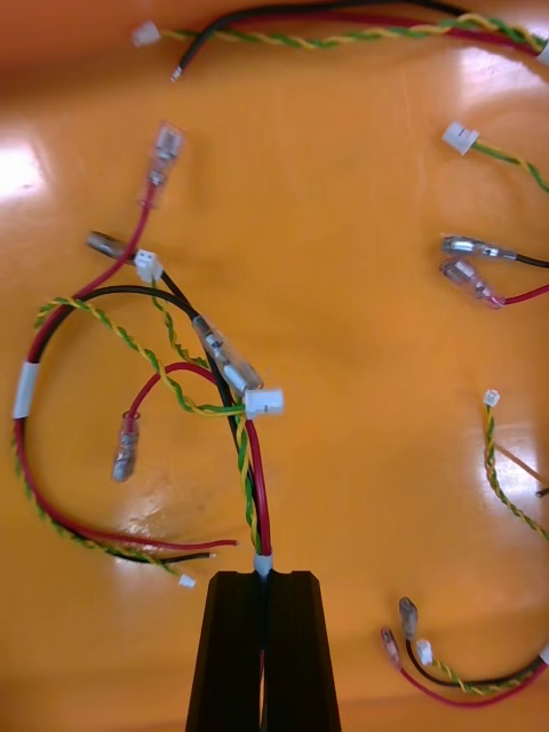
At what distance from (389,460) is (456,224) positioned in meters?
0.082

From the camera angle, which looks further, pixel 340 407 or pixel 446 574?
pixel 446 574

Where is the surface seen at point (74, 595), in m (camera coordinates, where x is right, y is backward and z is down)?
(-0.077, -0.182, 0.094)

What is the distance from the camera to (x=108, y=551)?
6.77 inches

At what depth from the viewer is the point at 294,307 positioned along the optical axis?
0.143 metres

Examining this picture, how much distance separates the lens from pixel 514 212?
0.134 m

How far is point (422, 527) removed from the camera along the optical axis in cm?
17.2

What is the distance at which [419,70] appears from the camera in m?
0.122

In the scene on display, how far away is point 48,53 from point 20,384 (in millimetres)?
98

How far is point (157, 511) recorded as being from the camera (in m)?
0.169

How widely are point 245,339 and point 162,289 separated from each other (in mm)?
30

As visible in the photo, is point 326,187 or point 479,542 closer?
point 326,187

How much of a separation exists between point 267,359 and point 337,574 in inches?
3.74

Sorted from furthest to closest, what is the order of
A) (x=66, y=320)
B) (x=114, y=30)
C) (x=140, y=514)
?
(x=140, y=514) > (x=66, y=320) > (x=114, y=30)

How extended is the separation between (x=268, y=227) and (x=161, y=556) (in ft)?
0.425

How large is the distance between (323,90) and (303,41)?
0.042 feet

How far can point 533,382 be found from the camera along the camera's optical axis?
152mm

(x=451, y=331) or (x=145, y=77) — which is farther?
(x=451, y=331)

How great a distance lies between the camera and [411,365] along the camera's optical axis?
0.492 feet

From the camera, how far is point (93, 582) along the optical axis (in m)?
0.180

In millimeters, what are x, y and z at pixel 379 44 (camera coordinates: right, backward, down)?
(31, -119, -86)

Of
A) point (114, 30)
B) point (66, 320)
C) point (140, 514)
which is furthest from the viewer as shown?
point (140, 514)

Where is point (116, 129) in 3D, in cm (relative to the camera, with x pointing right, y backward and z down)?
(-4.2, -12.6, -6.6)
